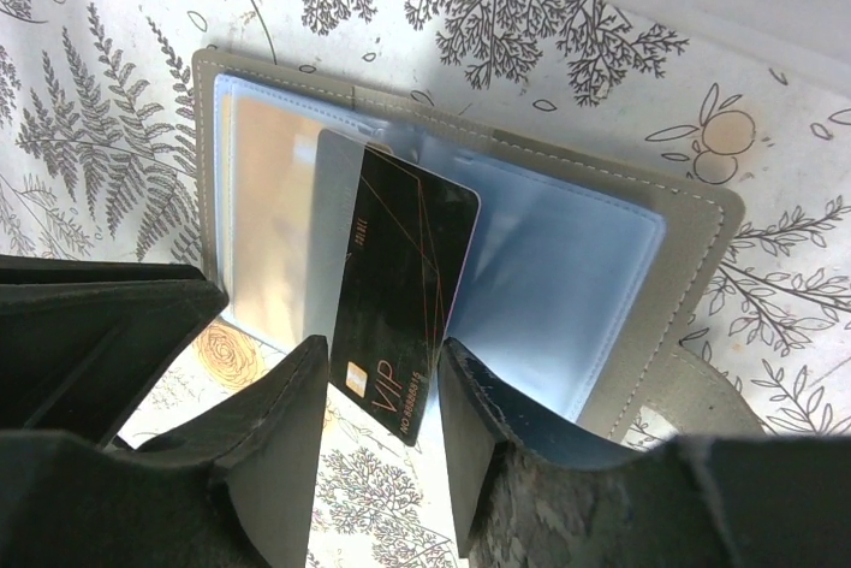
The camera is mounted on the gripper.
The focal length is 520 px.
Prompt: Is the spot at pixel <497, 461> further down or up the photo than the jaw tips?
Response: In the photo, the spot at pixel <497, 461> appears further down.

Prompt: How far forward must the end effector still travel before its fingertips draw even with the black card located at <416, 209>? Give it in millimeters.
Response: Around 24 mm forward.

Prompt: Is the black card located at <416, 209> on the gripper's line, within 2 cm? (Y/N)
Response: N

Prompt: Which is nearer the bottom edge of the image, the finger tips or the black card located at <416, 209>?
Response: The finger tips are closer to the bottom edge than the black card located at <416, 209>.

